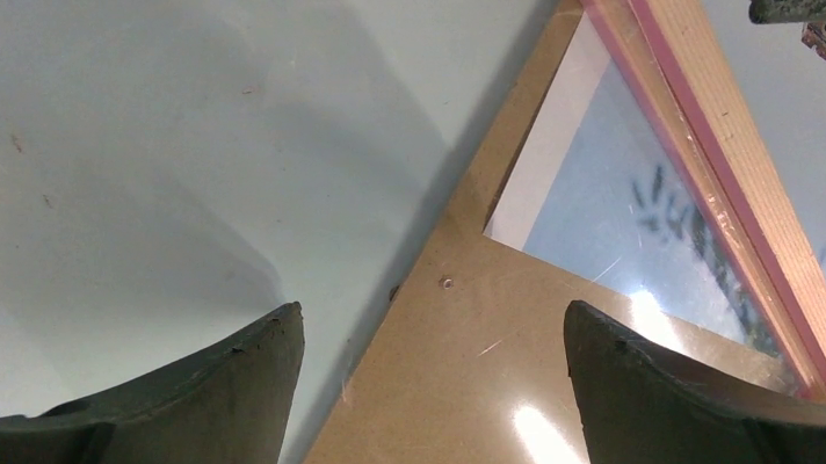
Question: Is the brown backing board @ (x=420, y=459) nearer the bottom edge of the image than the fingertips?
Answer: Yes.

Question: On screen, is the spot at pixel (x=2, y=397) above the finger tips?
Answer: No.

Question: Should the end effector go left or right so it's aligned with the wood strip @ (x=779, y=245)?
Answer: Pretty sure it's right.

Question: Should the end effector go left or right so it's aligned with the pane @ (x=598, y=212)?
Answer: Pretty sure it's right.

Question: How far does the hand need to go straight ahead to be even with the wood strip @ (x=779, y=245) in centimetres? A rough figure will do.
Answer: About 4 cm, forward only.

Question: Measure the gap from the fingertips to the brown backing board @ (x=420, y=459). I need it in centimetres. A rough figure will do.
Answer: Looks like 7 cm.

